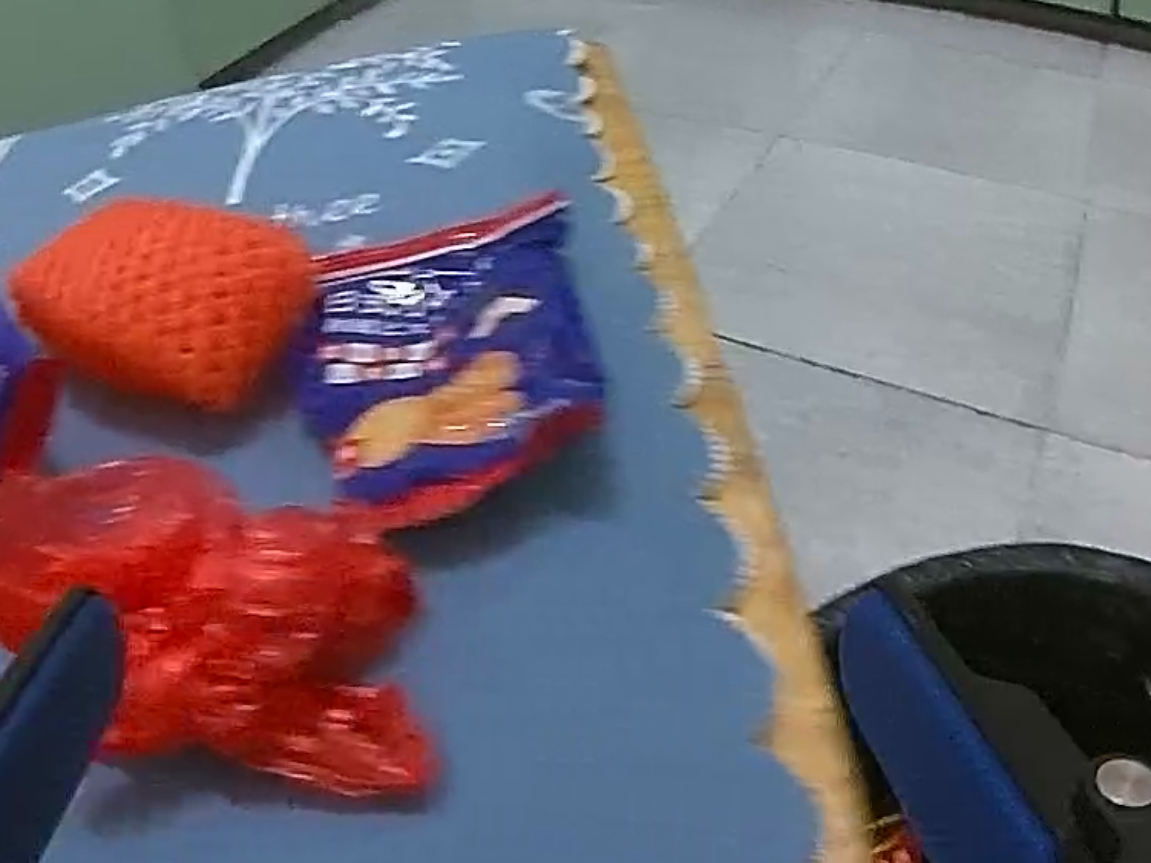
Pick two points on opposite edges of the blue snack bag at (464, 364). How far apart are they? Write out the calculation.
Real size ≈ 8.5 cm
Endpoints: (302, 409), (587, 330)
Size in the image = √((587 - 302)² + (409 - 330)²) = 296 px
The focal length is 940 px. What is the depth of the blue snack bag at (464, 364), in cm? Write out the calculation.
Distance = focal length × real size / size in the image = 940 × 8.5 / 296 = 27.0 cm
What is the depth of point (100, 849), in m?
0.174
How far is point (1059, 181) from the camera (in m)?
1.192
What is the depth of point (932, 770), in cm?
7.9
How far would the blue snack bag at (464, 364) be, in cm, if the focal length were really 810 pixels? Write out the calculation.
Distance = focal length × real size / size in the image = 810 × 8.5 / 296 = 23.3 cm
